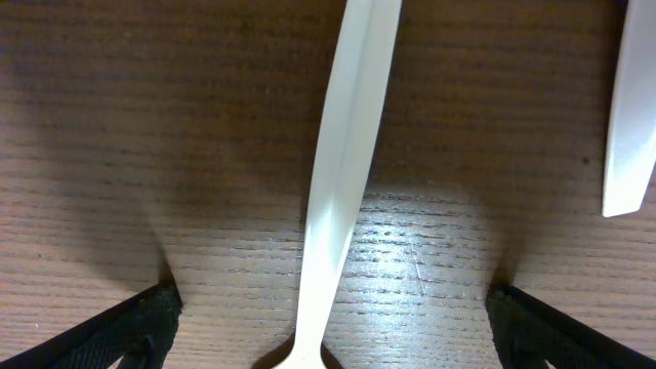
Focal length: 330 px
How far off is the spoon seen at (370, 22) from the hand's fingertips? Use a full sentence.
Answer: From the end effector fingertips to the spoon seen at (370, 22) it is 2.9in.
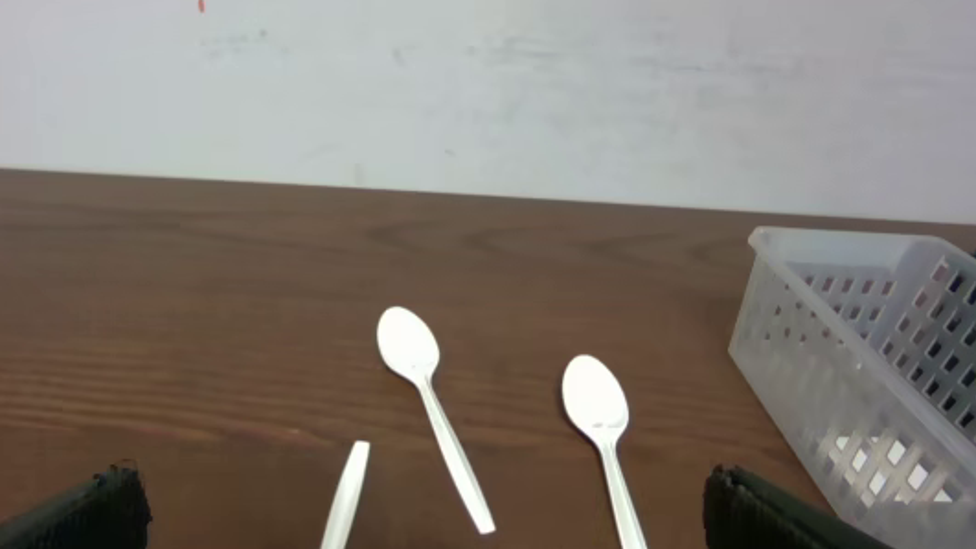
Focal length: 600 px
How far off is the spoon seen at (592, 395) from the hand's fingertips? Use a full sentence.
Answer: From the end effector fingertips to the spoon seen at (592, 395) it is 11.1in.
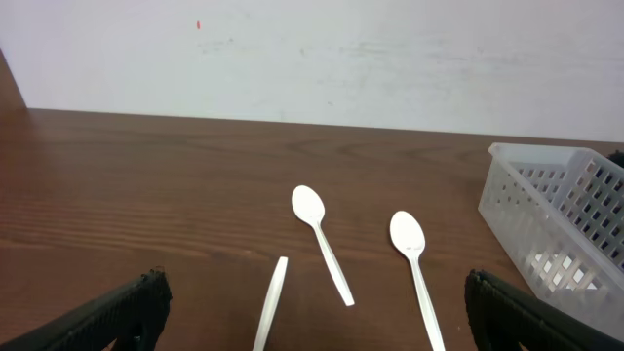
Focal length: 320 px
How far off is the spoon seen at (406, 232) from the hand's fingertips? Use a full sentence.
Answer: From the end effector fingertips to the spoon seen at (406, 232) it is 11.1in.
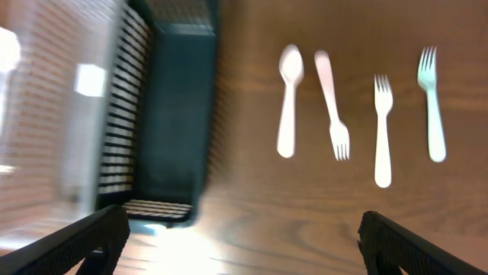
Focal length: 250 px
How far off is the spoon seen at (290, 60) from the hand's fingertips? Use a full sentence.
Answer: From the end effector fingertips to the spoon seen at (290, 60) it is 12.9in.
